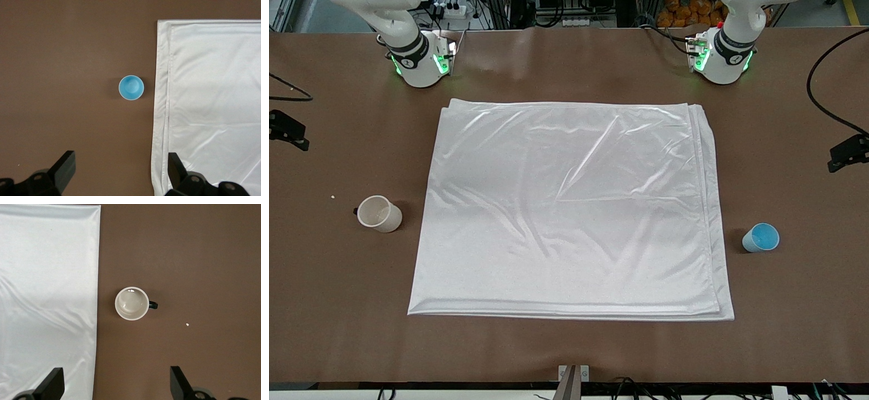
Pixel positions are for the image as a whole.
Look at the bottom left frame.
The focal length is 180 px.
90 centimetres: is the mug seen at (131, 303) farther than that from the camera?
No.
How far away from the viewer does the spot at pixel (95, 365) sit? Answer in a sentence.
Measured from the camera, the spot at pixel (95, 365) is 61.2 centimetres away.
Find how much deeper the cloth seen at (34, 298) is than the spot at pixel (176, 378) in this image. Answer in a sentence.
Subtracting the depth of the spot at pixel (176, 378) from that of the cloth seen at (34, 298) gives 45.0 centimetres.
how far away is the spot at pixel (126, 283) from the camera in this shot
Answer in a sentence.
The estimated depth of the spot at pixel (126, 283) from the camera is 57.7 centimetres.
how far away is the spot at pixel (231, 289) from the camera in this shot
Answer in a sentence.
The z-distance from the camera to the spot at pixel (231, 289) is 58.6 centimetres.
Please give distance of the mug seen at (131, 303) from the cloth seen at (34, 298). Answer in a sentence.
As the crow flies, the mug seen at (131, 303) to the cloth seen at (34, 298) is 31.3 centimetres.
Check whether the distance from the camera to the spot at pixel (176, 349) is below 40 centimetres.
No.
